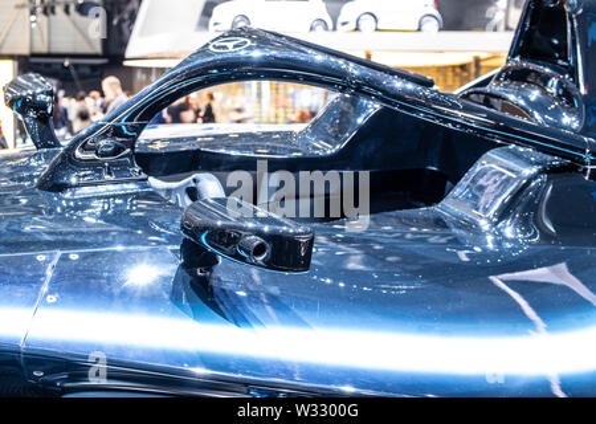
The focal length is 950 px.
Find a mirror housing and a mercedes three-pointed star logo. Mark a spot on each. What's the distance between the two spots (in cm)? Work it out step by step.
Mirror housing: pixel (248, 235), depth: about 150.5 cm
Mercedes three-pointed star logo: pixel (229, 44), depth: about 181.4 cm
Difference in the image plane: about 35.9 cm
Depth difference = 181.4 - 150.5 = 30.9 cm
Straight-line distance = sqrt(difference in the image plane^2 + depth difference^2) = sqrt(35.9^2 + 30.9^2) = 47.4 cm
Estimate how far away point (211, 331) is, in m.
1.582
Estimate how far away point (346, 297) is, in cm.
164.7
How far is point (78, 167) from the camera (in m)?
1.889
